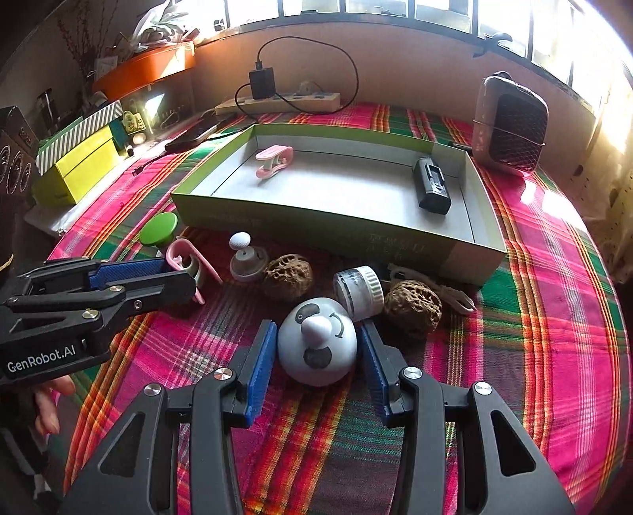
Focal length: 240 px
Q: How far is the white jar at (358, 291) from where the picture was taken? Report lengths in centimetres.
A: 11.5 centimeters
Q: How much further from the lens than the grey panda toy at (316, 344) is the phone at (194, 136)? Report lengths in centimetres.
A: 21.1 centimeters
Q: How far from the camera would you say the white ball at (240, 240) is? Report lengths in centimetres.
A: 13.1 centimeters
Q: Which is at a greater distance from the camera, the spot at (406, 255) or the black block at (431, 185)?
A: the black block at (431, 185)
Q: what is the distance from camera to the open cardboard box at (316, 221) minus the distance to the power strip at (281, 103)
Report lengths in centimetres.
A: -23.6 centimeters
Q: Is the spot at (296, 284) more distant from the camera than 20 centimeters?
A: no
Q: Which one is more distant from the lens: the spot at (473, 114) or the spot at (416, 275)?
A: the spot at (473, 114)
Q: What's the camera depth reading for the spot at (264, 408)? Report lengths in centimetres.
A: 10.3 centimeters
